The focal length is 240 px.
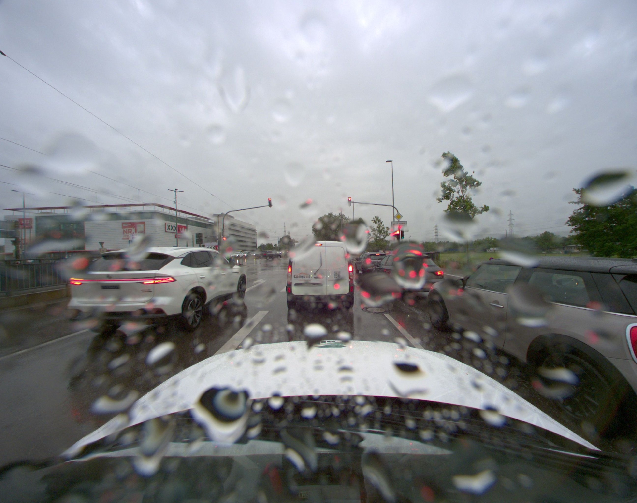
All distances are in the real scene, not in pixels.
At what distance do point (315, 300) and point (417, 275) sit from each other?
3.48m

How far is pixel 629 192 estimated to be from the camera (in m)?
26.2

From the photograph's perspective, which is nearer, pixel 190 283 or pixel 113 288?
pixel 113 288

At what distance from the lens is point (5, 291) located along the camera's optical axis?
20.6ft

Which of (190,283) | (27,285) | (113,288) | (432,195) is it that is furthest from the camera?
(432,195)

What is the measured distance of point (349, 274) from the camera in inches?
234

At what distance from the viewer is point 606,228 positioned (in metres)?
29.4

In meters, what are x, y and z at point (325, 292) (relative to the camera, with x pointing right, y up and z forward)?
(0.08, -1.02, 5.84)

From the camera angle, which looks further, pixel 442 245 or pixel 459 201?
pixel 442 245

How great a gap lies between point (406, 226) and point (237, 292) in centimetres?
1959

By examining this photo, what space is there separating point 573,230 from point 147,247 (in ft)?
145

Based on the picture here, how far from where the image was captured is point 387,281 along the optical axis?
26.4ft

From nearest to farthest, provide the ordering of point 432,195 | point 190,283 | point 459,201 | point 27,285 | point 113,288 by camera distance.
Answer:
point 113,288
point 190,283
point 27,285
point 459,201
point 432,195

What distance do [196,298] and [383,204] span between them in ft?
68.7

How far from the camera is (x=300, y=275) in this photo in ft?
19.3

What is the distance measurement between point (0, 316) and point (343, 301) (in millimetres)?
8279

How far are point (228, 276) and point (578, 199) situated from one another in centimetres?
4484

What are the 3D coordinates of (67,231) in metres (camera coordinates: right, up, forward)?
(-20.54, 1.48, 19.20)

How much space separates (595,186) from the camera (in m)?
29.4

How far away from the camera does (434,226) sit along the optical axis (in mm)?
22084

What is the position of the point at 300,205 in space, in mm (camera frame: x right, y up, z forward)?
(-545, 1075, 5858)

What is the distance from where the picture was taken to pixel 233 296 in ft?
21.9

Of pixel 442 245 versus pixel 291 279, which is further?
pixel 442 245
